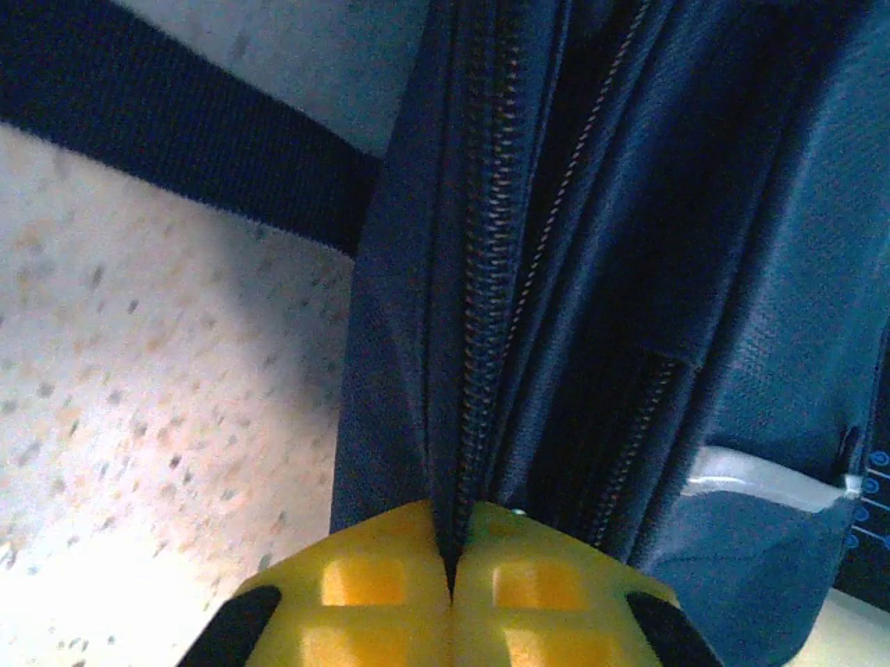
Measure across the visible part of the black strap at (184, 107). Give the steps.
Physical size ≈ 2.4 cm
Edge pixels: (154, 182), (204, 60)
Size in the image = √((204 − 154)² + (182 − 60)²) = 132 px
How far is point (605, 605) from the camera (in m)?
0.06
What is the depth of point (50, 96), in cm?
8.3
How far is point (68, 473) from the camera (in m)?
0.10
